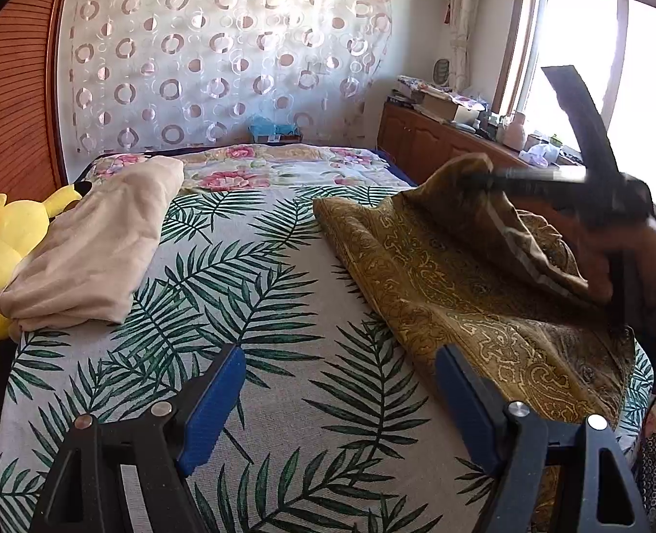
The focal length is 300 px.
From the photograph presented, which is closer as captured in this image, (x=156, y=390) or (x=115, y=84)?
(x=156, y=390)

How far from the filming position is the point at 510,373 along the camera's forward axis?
16.0cm

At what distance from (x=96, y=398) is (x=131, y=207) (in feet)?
0.61

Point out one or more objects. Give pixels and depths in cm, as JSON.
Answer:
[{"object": "folded beige cloth", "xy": [99, 247], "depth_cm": 20.7}, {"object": "low wooden cabinet", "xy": [425, 141], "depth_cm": 173.6}, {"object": "bed", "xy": [260, 316], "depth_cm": 20.9}, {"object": "golden-brown patterned cloth", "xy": [445, 287], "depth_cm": 23.8}]

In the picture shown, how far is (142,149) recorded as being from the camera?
5.204 feet

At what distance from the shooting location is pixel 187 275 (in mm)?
230

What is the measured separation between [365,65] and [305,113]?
558 mm

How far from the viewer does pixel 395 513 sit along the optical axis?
0.11 meters

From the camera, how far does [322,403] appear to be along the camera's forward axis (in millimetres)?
163

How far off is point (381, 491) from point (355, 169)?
127.1cm

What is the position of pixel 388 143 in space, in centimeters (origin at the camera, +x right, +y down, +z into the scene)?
(44.4, -91.4, 207.8)

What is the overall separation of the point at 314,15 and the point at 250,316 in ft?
6.75

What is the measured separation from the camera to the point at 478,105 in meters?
1.53

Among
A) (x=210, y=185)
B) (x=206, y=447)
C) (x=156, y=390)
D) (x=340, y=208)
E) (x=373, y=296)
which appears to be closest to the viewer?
(x=206, y=447)

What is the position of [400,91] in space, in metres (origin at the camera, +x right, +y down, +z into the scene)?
(0.512, -1.277, 1.876)

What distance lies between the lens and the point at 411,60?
6.036 feet

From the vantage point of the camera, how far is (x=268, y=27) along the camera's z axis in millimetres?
1412

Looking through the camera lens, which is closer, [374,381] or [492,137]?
[374,381]
